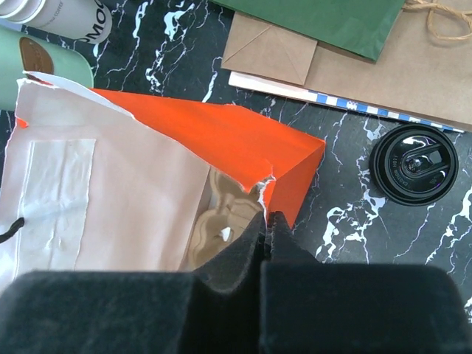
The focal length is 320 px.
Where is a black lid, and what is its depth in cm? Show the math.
Position in the image: (413, 154)
Endpoints: (370, 165), (457, 165)
Apparent size = 457 - 370 = 87 px
True size: about 8.6 cm
Distance = focal length * true size / apparent size = 320 * 8.6 / 87 = 31.6 cm
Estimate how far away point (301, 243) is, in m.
0.42
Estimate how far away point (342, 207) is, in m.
0.40
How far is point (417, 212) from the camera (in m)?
0.38
